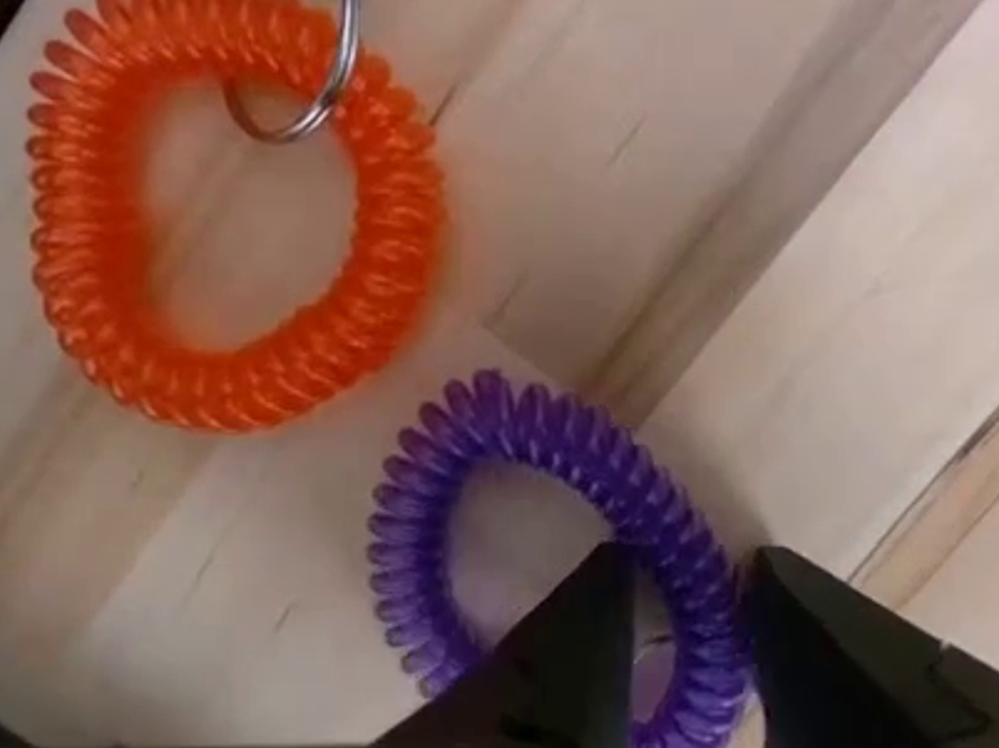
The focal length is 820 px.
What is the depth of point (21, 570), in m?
0.10
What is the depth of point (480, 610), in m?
0.10
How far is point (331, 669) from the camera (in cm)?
10.6
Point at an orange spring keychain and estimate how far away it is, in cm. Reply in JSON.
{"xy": [170, 36], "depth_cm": 9.0}
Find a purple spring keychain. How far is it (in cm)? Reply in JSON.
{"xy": [540, 431], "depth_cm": 9.2}
